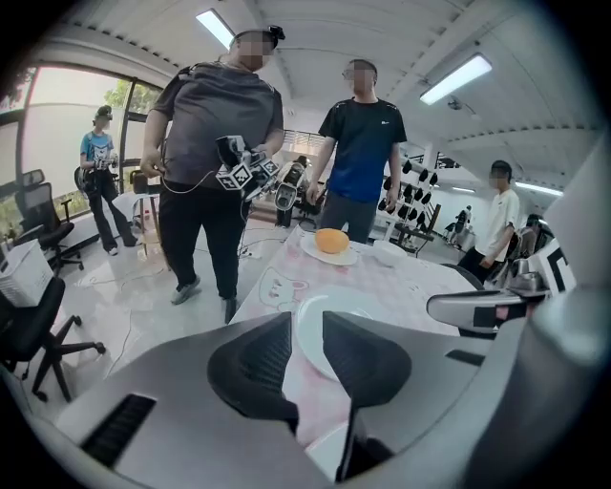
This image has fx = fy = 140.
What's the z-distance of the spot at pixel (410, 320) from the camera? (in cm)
Its depth is about 20.3 cm.

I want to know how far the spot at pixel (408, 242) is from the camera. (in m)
It's 2.160 m away.

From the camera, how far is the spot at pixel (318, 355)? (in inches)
The camera is 5.5 in from the spot at pixel (318, 355).

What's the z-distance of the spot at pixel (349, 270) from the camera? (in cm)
It's about 32.5 cm away.

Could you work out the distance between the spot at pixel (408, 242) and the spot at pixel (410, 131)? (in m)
They're about 2.740 m apart.

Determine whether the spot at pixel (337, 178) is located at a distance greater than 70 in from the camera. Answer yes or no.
No

